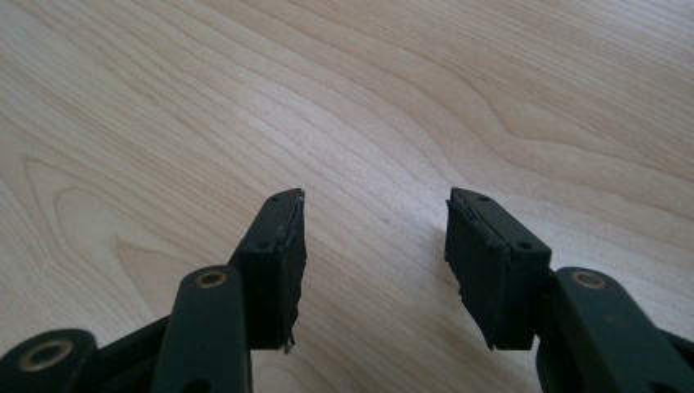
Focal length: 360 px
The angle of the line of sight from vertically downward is 19 deg.
